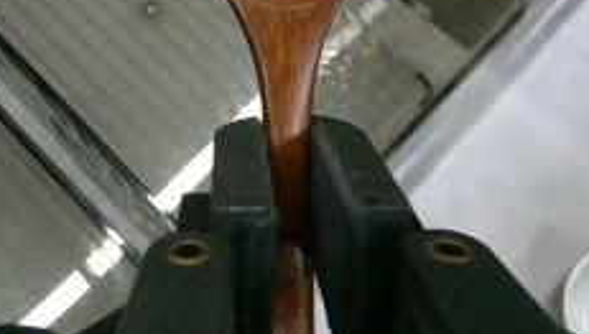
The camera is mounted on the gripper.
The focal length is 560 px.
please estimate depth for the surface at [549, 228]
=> about 26.8 cm
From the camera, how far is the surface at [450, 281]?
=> about 6.4 cm
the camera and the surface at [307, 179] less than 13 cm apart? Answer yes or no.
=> yes
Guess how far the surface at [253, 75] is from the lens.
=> about 26.2 cm
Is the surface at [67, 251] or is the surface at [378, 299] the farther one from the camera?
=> the surface at [67, 251]
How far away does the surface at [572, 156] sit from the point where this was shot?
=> about 28.4 cm
